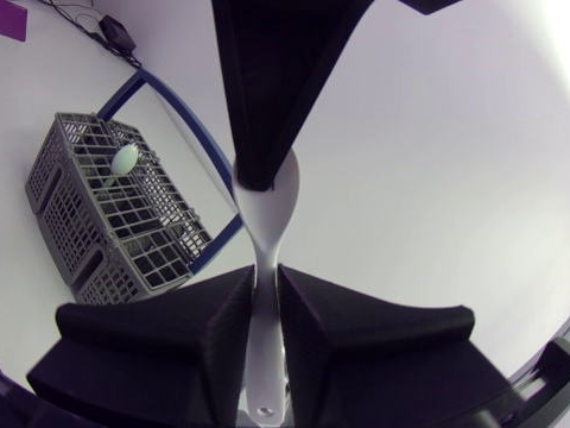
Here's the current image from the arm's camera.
I need to know if the point at x=324, y=241 is closer than 100 centimetres to the camera. Yes or no?
Yes
I need to know if the point at x=102, y=296 is closer than 10 centimetres to the camera. Yes or no?
No
I need to know if the white spoon near x=270, y=220 is closer than 20 centimetres to the camera. Yes or no?
Yes
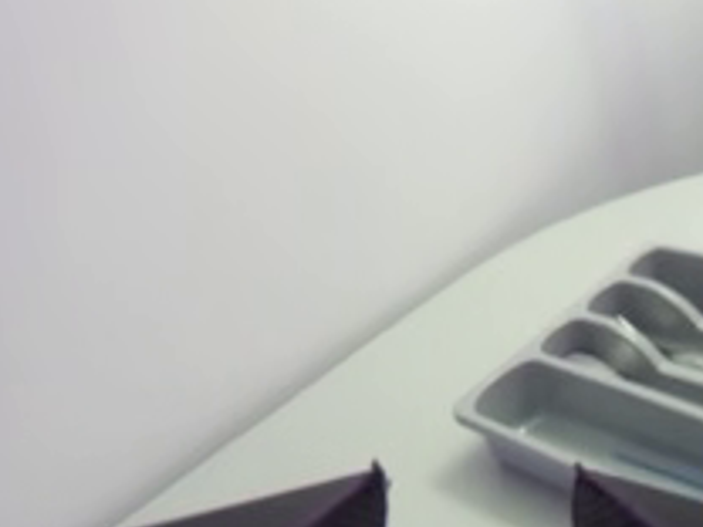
I need to know if the organizer near x=593, y=427 is closer than 100 centimetres to the camera. Yes or no?
Yes
I need to know if the point at x=248, y=461 is closer than 100 centimetres to the camera. Yes or no?
Yes
I need to know if the point at x=150, y=119 is closer than 100 centimetres to the camera. Yes or no?
Yes
